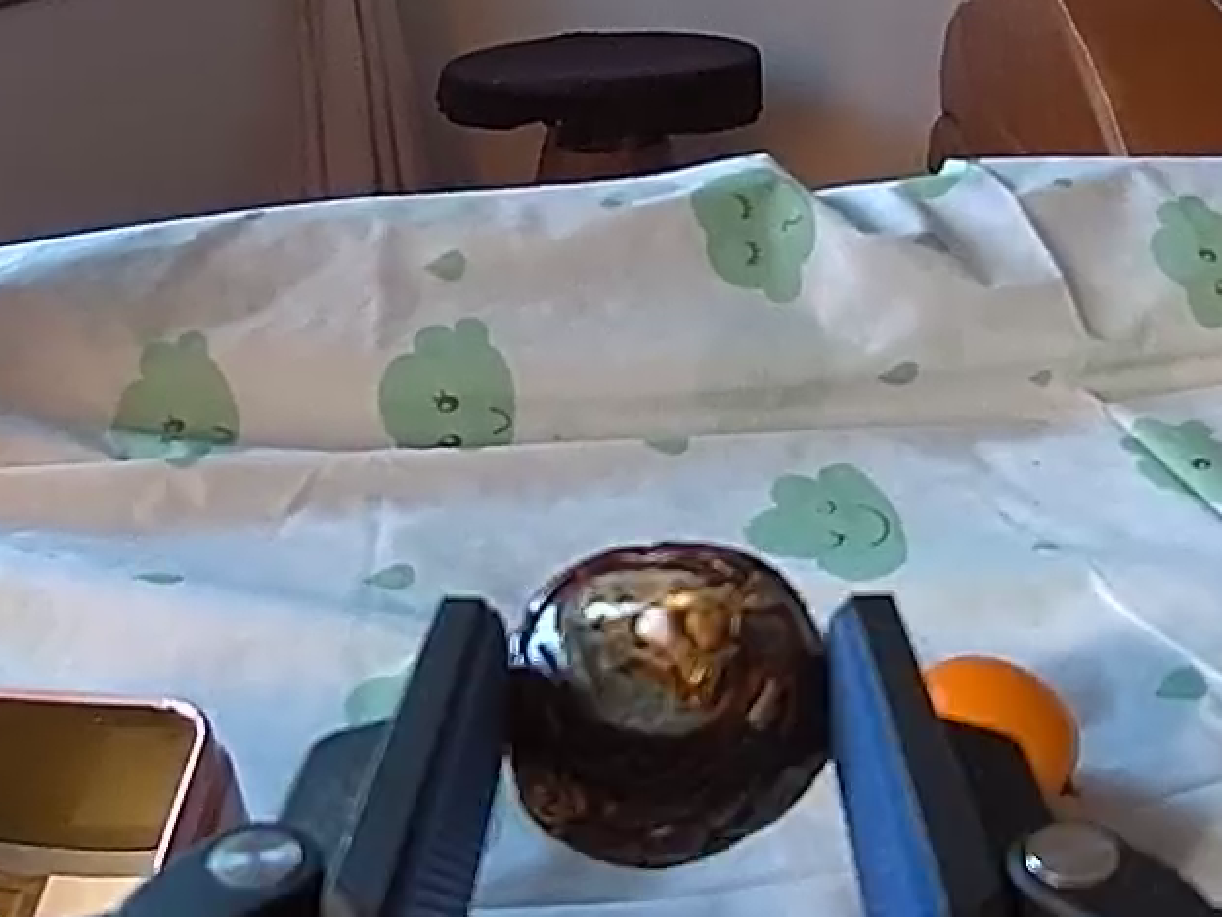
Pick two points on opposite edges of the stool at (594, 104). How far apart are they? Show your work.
Actual size ≈ 55.5 cm
Edge pixels: (448, 119), (762, 88)
Size in the image = sqrt((762 - 448)^2 + (119 - 88)^2) = 316 px
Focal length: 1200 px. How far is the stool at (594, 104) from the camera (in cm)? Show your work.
Distance from the camera = focal length * actual size / size in the image = 1200 * 55.5 / 316 = 210.8 cm
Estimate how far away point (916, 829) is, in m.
0.082
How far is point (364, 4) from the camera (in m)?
2.242
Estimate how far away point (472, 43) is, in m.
2.553
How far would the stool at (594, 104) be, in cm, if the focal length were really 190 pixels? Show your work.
Distance from the camera = focal length * actual size / size in the image = 190 * 55.5 / 316 = 33.4 cm
